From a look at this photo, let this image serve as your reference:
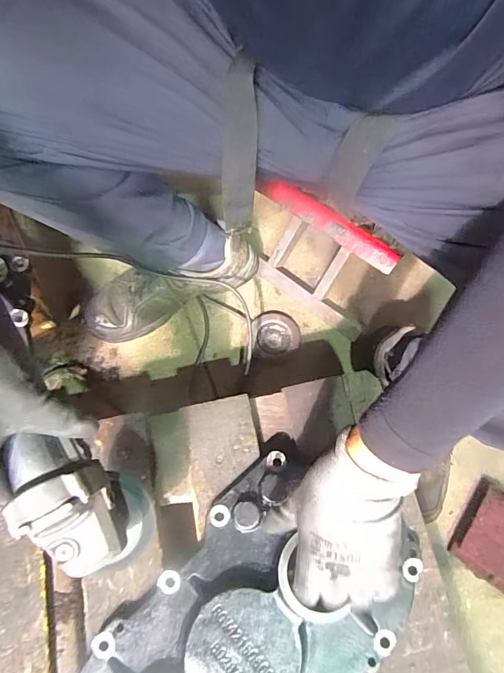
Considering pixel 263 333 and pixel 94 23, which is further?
pixel 263 333

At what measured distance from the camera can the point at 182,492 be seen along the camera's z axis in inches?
19.22

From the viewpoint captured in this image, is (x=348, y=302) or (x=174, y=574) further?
(x=348, y=302)

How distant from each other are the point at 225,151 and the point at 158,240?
0.211 m

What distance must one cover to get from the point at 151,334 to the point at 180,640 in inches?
17.12

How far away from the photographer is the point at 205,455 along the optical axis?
0.490 meters

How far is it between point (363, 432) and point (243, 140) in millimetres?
264

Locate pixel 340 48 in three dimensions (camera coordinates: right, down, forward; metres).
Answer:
(0.056, -0.176, 0.263)

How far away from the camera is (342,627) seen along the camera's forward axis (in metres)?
0.403

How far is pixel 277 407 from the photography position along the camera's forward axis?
1.734ft

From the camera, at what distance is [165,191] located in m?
0.547

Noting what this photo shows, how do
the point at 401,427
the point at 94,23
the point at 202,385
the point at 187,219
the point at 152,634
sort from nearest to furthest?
the point at 401,427 → the point at 94,23 → the point at 152,634 → the point at 187,219 → the point at 202,385

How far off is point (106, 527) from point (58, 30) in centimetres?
39.6

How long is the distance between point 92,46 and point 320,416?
0.419 m

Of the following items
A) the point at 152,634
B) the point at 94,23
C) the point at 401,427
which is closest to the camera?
the point at 401,427

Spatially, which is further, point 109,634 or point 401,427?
point 109,634

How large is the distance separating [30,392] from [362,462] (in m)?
0.256

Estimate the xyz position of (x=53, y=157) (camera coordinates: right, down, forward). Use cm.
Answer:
(-17.9, -16.1, 40.1)

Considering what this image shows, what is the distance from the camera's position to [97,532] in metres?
0.340

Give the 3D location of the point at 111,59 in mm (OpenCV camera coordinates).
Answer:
(-112, -223, 359)

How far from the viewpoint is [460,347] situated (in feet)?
0.821

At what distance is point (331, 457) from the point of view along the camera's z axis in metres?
0.332

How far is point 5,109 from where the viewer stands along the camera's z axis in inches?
13.70
